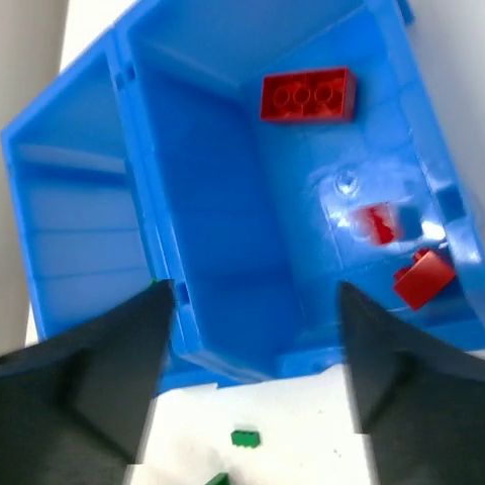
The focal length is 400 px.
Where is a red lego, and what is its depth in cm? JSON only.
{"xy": [304, 96], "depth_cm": 27.6}
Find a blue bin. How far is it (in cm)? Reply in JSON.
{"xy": [161, 176], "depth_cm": 22.3}
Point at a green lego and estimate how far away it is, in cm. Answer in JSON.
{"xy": [241, 439], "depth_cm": 32.8}
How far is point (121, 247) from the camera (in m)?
0.369
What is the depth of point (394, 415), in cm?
8.1
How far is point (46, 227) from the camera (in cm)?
31.5
